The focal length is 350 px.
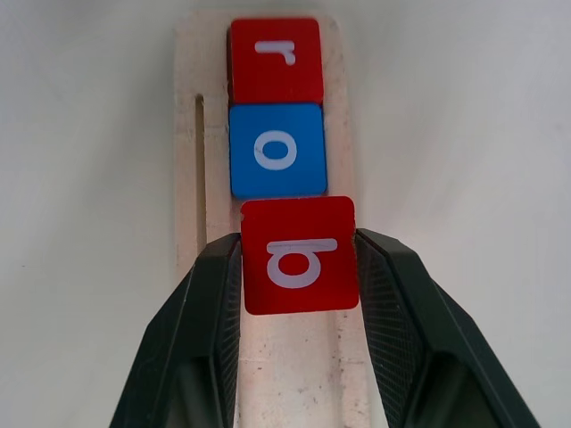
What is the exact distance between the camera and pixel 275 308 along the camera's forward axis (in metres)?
0.099

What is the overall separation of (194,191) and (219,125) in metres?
0.025

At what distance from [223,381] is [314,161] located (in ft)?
0.248

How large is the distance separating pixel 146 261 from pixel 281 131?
72 mm

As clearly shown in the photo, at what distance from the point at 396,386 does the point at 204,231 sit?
0.078 meters

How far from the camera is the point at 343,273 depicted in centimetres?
10.0

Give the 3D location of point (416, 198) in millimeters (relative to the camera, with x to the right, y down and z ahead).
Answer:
(53, -6, 138)

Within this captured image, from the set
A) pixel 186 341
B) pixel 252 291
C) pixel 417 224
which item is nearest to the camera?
pixel 186 341

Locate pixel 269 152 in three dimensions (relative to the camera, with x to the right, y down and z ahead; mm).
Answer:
(-4, -21, 117)

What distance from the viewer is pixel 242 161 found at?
117 mm

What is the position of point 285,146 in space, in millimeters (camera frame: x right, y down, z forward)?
(1, -23, 118)

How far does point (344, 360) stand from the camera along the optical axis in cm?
12.3

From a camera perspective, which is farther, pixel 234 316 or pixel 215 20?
pixel 215 20

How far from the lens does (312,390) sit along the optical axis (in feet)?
0.401

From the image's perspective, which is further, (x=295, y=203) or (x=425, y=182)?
(x=425, y=182)

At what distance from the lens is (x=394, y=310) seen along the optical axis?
0.068m

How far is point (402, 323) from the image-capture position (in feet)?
0.212

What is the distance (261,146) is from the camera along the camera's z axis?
117 millimetres

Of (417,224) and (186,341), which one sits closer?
(186,341)

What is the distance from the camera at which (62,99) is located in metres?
0.141

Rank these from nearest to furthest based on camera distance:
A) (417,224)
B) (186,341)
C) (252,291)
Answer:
1. (186,341)
2. (252,291)
3. (417,224)

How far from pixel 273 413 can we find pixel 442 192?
10.4 cm
